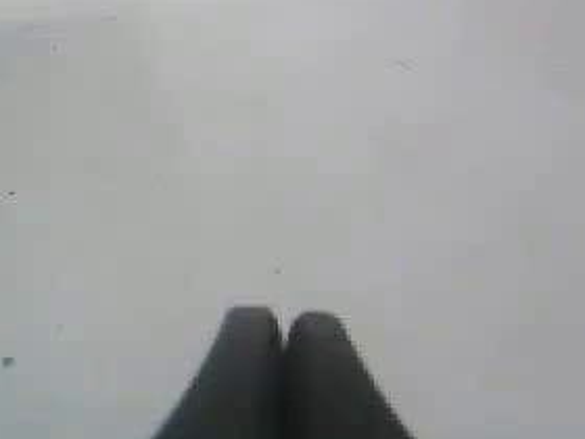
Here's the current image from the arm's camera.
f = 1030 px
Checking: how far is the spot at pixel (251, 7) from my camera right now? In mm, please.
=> roughly 487 millimeters
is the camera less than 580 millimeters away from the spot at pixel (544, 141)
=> yes
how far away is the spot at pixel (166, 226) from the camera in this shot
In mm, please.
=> roughly 379 millimeters
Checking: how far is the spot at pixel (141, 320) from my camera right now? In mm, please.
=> roughly 347 millimeters
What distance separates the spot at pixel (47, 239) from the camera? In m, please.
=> roughly 0.380 meters
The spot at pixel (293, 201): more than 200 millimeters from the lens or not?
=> yes
